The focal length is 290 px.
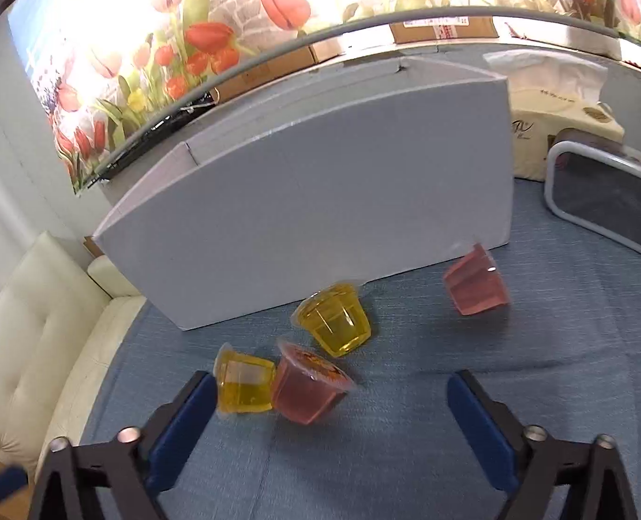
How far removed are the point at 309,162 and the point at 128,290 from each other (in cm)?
105.8

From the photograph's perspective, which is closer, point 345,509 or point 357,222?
point 345,509

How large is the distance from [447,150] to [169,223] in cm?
16.6

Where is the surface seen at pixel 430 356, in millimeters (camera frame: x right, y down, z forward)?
(61, 53, 145)

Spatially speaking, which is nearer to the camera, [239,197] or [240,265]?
[239,197]

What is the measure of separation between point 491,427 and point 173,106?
575 mm

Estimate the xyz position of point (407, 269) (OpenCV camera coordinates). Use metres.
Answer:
(0.060, 0.006, 0.193)

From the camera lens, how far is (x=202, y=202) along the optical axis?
15.3 centimetres

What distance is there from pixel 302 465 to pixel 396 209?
0.501 ft

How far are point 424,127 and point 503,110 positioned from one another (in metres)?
0.049

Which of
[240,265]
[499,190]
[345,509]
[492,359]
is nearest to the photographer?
[345,509]

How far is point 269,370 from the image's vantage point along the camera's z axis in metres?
0.161

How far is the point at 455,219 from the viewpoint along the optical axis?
0.165 m

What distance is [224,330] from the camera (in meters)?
0.218

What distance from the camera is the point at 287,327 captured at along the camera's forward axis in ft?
0.649

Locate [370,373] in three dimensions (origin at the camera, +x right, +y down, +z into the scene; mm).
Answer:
(28, 64, 151)

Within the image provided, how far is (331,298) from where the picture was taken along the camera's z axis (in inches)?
6.13

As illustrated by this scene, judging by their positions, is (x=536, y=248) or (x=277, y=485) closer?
(x=277, y=485)

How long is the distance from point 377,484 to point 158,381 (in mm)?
197

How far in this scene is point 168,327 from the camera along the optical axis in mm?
250

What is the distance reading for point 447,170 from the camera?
0.144m

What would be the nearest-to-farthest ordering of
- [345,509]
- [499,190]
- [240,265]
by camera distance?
[345,509], [499,190], [240,265]

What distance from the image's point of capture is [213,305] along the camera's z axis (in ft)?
0.697
